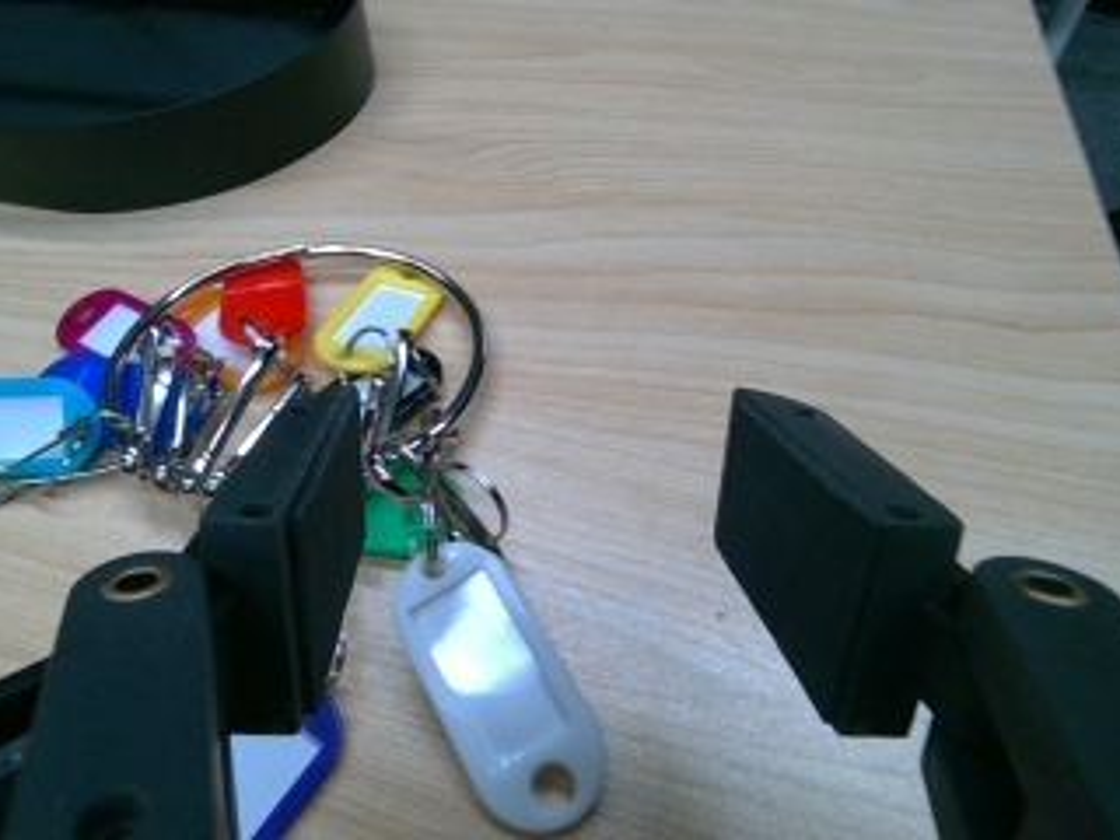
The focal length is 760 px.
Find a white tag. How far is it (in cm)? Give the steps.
Position in the image: (495, 687)
Endpoints: (442, 718), (561, 658)
Size in pixels = √((561 - 442)² + (718 - 658)²) = 133 px
True size ≈ 2.2 cm
Depth = focal length × true size / size in pixels = 760 × 2.2 / 133 = 12.6 cm
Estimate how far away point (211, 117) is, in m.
0.224
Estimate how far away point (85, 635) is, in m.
0.062
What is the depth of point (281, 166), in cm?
24.8
